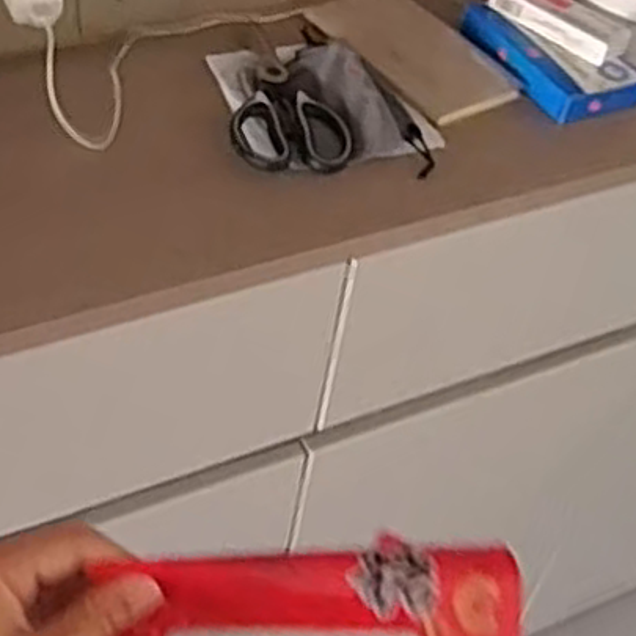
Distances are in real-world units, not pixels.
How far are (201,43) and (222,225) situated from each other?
0.641ft

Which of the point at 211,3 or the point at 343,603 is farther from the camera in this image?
the point at 211,3

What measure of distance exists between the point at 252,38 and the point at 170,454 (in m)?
0.34

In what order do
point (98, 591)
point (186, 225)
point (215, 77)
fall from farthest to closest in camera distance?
point (215, 77)
point (186, 225)
point (98, 591)

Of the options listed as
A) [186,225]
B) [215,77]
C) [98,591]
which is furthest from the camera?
[215,77]

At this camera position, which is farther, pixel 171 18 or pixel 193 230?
pixel 171 18

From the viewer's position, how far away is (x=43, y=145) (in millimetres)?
703

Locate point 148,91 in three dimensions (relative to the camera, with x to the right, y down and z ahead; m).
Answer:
(-0.127, -0.169, 0.752)

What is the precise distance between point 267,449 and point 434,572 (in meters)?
0.42

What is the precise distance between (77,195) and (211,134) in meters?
0.11

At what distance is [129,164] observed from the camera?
2.322 ft

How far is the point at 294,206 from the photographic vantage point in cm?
70.3

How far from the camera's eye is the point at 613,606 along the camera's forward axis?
4.879 feet

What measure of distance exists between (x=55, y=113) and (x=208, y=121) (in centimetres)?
11.0

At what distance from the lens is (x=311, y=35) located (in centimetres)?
82.3

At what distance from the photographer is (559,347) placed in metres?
0.91

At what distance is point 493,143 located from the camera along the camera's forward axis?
774 millimetres

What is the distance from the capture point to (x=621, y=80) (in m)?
0.80

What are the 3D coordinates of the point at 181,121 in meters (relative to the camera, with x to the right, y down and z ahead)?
(-0.100, -0.143, 0.737)

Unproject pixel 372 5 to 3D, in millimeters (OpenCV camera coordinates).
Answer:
(47, -265, 858)

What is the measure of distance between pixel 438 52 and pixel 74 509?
1.535 feet

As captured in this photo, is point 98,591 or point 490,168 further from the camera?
point 490,168

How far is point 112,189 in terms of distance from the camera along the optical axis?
698 mm
